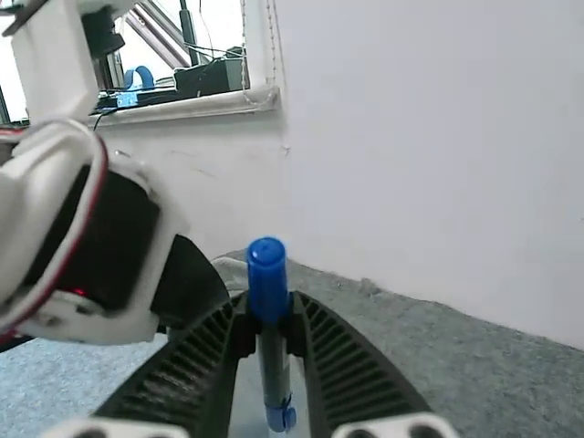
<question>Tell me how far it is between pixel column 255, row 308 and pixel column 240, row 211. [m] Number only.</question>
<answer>0.624</answer>
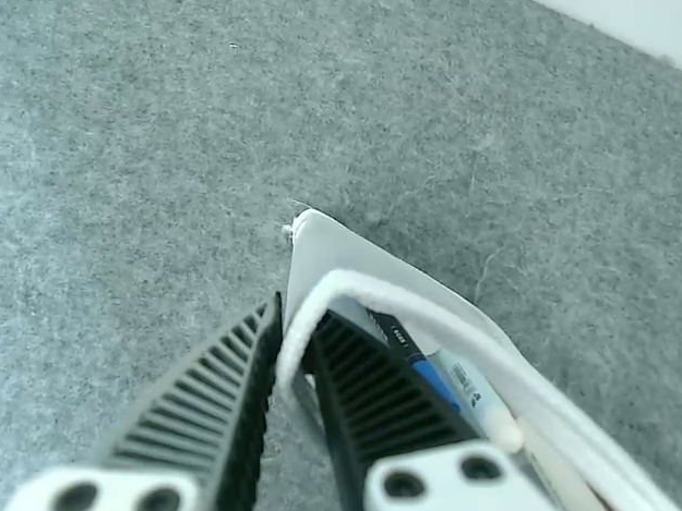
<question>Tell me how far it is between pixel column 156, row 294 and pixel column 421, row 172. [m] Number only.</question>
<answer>0.168</answer>
